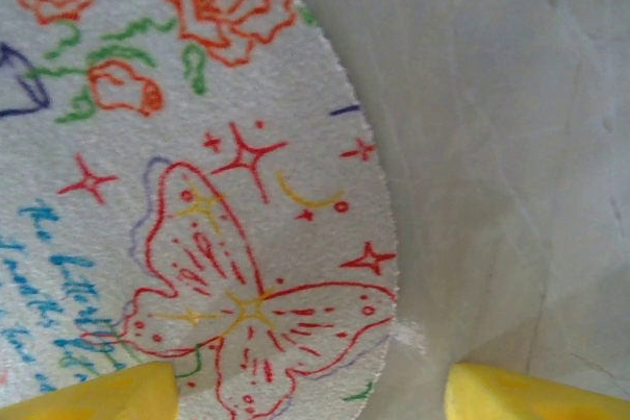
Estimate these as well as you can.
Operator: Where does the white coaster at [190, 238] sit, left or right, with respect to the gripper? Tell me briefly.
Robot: left
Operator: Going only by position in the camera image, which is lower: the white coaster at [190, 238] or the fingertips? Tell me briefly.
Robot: The fingertips are lower in the camera image.
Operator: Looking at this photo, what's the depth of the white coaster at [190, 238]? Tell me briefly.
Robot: Somewhere near 8.0 centimetres.
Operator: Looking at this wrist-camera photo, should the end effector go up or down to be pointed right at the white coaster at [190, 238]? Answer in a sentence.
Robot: Move the hand up.
